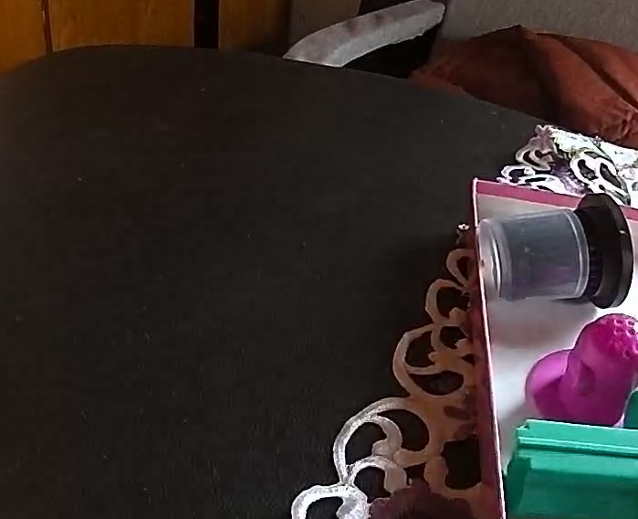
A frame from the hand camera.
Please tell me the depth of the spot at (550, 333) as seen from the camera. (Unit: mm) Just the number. 243
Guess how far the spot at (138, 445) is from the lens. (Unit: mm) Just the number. 200
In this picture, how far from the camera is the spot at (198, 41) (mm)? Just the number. 1150
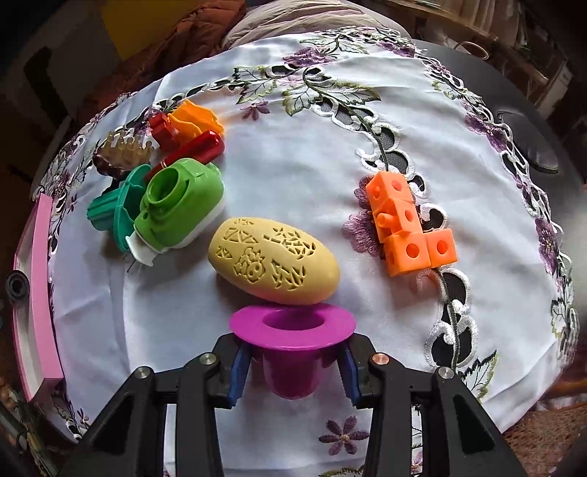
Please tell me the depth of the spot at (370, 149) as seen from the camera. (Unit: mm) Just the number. 150
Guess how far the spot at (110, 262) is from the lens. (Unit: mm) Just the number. 151
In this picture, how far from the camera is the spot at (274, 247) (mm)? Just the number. 110
